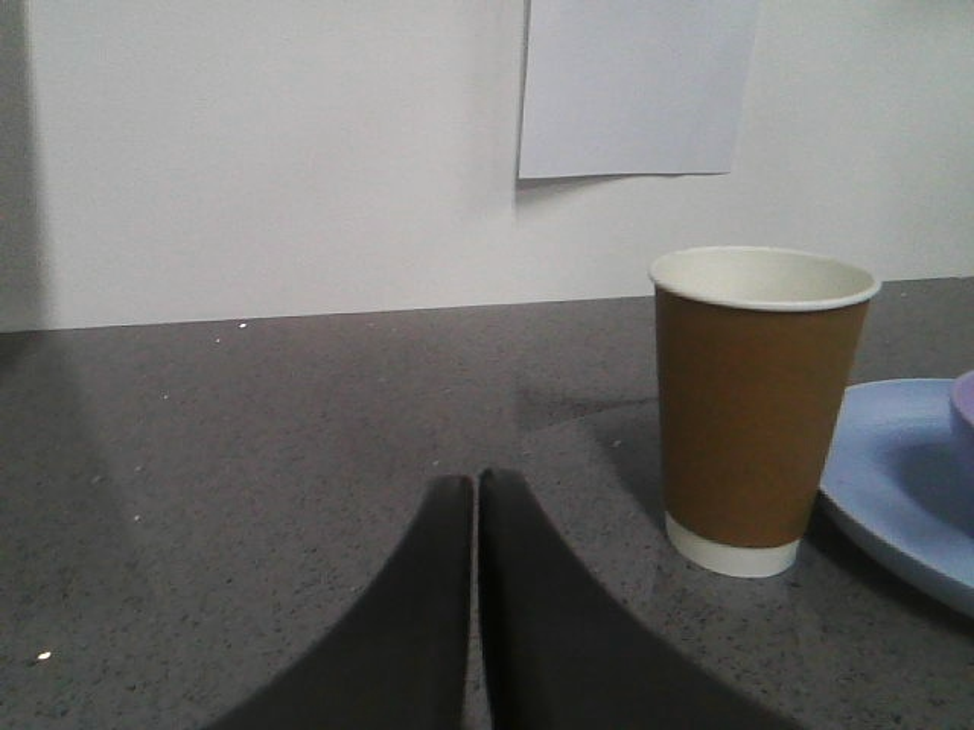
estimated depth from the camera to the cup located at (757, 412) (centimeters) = 29
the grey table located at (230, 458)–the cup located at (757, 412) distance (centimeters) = 27
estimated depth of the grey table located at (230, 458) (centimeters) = 40
